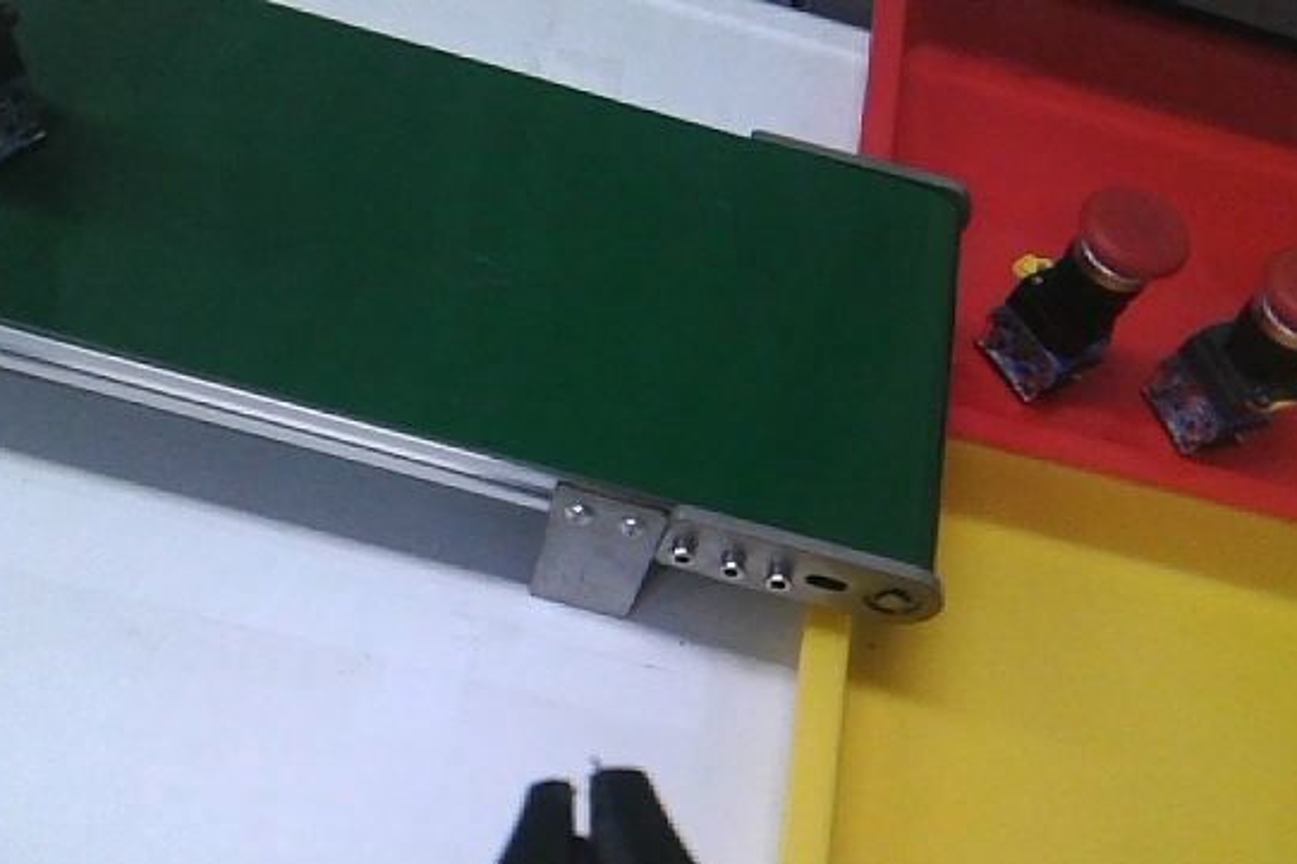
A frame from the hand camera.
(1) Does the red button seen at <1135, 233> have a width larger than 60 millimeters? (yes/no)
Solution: No.
